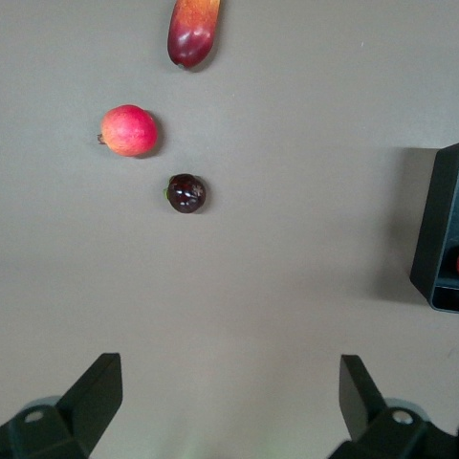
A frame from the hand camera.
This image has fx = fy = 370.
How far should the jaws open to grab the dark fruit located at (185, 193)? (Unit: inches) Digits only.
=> 2.3
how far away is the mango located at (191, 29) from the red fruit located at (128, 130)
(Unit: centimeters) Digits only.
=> 16.8
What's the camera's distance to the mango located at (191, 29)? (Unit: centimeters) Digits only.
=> 51.7
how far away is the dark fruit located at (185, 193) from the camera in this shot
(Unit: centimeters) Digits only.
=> 55.7
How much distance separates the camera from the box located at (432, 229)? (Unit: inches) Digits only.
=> 21.8
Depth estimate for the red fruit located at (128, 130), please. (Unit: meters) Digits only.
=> 0.535
